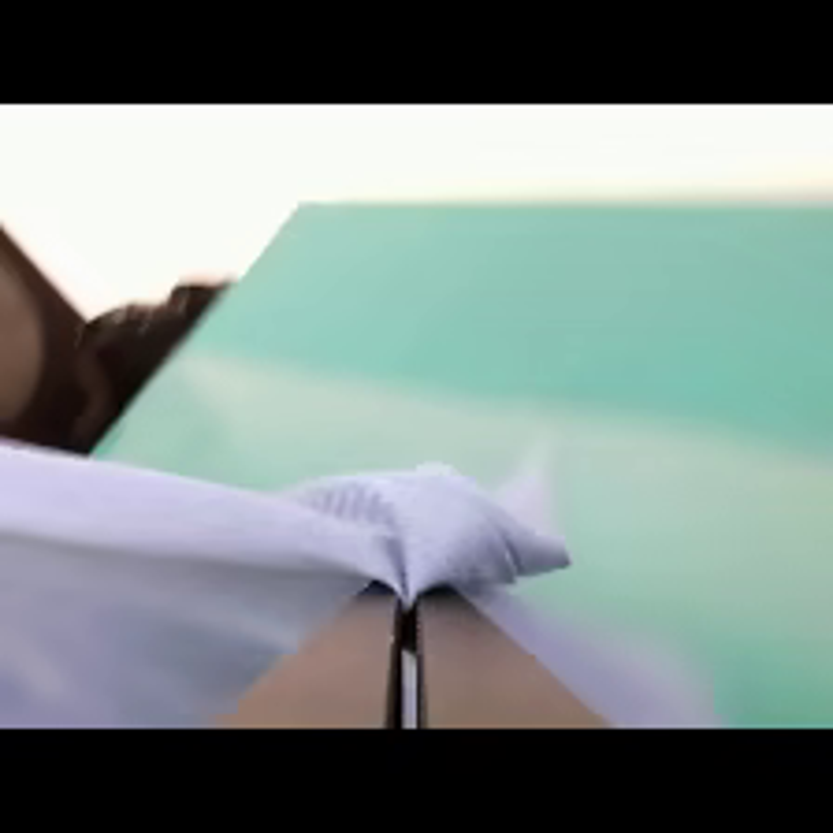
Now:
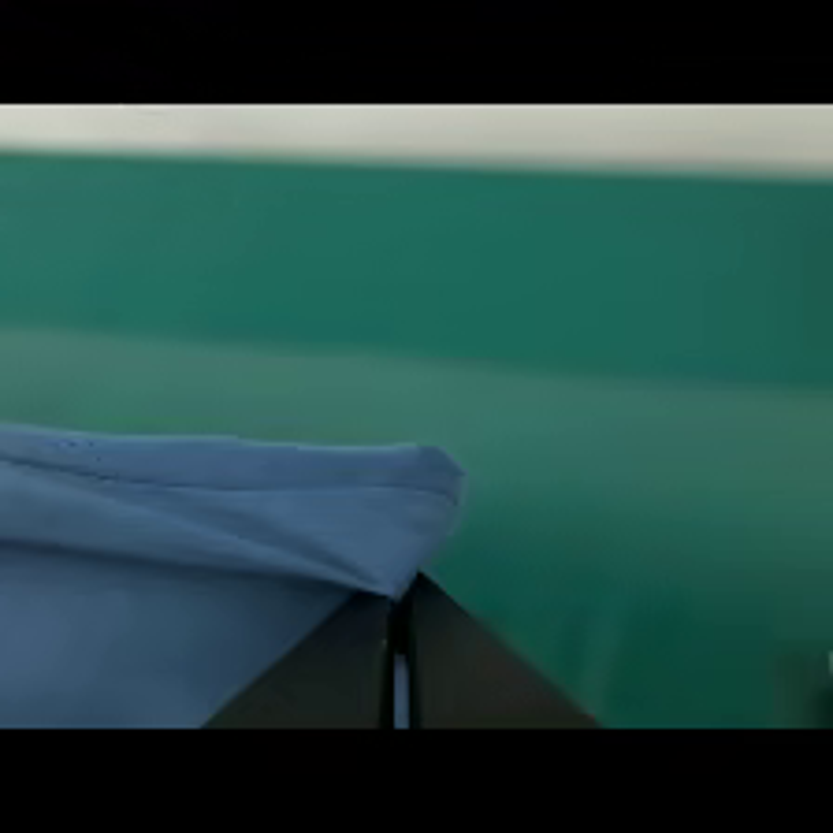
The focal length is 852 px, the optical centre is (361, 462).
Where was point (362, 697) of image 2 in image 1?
on the gripper
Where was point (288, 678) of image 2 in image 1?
on the gripper
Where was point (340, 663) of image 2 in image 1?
on the gripper
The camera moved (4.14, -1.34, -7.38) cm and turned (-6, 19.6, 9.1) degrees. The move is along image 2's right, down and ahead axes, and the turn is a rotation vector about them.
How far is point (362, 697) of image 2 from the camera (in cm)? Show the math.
Match in image 1: it moves with the camera, so can't triangulate
Estimated depth: about 11.1 cm
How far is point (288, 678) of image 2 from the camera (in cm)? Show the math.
Match in image 1: it moves with the camera, so can't triangulate
Estimated depth: about 11.5 cm
